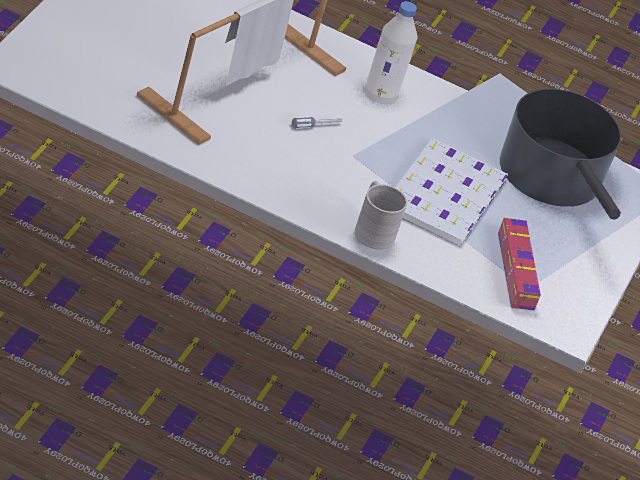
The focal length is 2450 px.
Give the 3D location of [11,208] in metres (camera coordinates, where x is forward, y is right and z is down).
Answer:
(5.206, -0.655, -0.067)

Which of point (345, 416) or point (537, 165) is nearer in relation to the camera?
point (537, 165)

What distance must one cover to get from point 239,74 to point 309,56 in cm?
21.4

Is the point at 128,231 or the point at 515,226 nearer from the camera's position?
the point at 515,226

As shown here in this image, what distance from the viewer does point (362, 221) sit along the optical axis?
166.22 inches

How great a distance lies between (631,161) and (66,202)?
1.415m

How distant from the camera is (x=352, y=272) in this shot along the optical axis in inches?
209.03

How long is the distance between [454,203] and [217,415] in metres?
0.812

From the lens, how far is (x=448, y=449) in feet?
16.322

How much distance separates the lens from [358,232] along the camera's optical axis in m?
4.240

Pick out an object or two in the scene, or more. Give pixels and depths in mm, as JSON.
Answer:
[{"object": "box", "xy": [519, 264], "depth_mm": 4236}, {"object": "bottle", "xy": [392, 56], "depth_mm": 4478}]

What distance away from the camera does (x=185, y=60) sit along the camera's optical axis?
4.285 m

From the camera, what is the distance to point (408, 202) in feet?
14.198

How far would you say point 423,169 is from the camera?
440.7cm

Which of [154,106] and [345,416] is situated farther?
[345,416]

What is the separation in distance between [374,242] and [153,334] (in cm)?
92.5

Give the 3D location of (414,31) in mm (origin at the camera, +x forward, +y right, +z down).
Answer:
(4468, 172, -380)

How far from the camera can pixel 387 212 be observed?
4.183 metres
